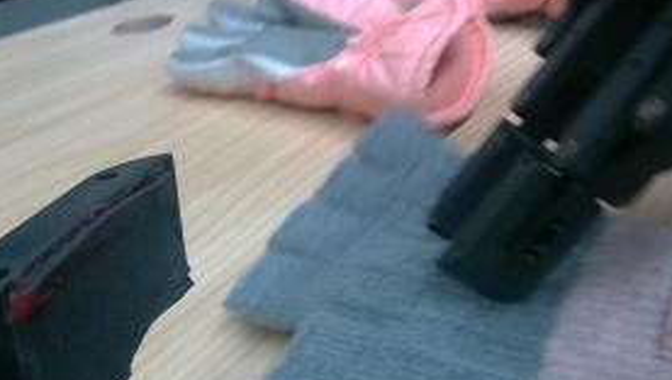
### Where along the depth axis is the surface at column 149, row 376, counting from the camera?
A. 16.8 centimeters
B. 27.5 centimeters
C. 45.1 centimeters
A

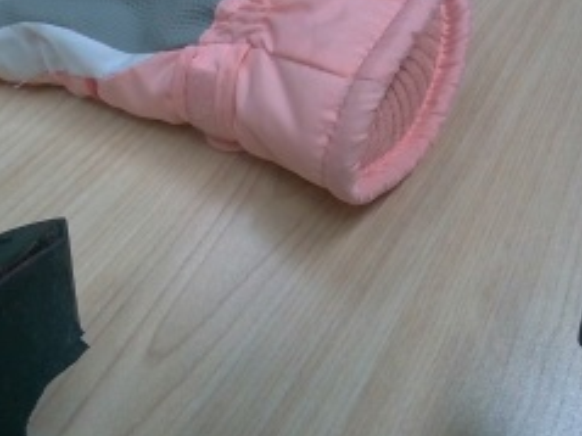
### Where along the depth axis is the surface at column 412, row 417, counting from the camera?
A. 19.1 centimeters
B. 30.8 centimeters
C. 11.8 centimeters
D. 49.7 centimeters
C

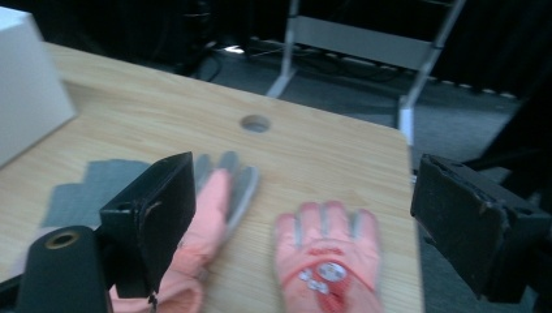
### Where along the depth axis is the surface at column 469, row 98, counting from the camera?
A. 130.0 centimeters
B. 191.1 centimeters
B

